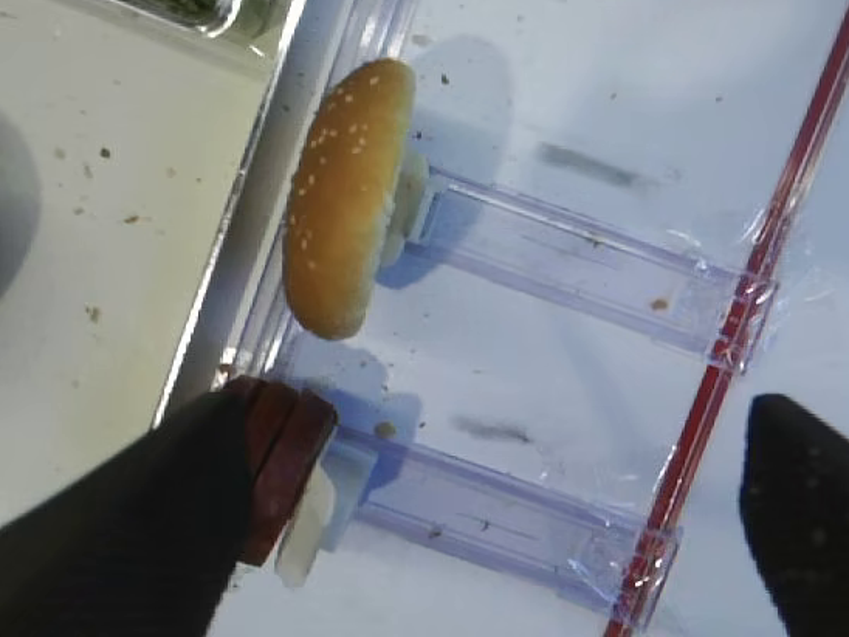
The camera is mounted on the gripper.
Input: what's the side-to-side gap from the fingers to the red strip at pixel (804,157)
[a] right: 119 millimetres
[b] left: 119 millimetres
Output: [a] right: 119 millimetres
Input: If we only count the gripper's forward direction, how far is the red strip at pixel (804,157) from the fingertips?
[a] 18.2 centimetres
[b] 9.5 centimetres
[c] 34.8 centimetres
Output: [a] 18.2 centimetres
